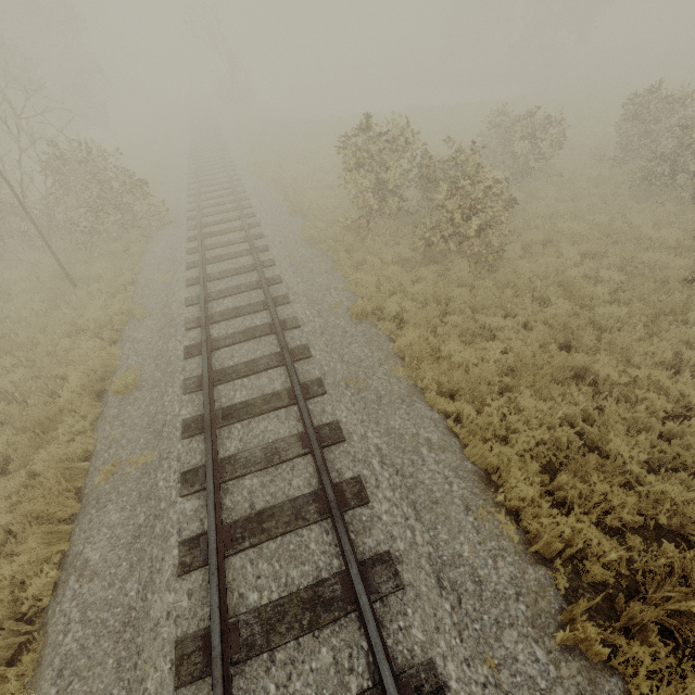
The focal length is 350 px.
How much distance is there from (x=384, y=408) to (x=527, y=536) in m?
2.66

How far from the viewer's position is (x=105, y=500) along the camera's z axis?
5227 mm

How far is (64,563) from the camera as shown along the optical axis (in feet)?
15.6

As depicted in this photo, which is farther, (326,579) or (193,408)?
(193,408)

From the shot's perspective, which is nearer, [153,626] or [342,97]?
[153,626]

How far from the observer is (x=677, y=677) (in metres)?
3.36

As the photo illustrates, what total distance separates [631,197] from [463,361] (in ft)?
32.1

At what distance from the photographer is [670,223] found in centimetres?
1055

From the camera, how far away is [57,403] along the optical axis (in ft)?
24.1

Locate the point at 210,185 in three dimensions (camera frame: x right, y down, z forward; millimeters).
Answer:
(-6442, -7614, 16297)

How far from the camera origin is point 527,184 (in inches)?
511

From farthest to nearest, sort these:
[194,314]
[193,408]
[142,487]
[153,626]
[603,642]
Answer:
[194,314] > [193,408] > [142,487] > [153,626] > [603,642]

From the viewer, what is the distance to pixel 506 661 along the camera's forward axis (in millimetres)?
3516

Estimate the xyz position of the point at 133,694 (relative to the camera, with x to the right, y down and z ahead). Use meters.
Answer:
(-2.19, 3.54, 3.55)

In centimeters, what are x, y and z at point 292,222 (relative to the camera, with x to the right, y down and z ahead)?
(-200, -457, 1265)

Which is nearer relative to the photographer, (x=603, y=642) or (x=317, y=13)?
(x=603, y=642)

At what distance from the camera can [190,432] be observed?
18.9 feet

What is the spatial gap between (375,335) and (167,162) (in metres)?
21.5

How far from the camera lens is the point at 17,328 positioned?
30.9 feet

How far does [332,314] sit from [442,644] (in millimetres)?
6147

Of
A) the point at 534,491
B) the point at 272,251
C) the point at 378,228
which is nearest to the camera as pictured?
the point at 534,491
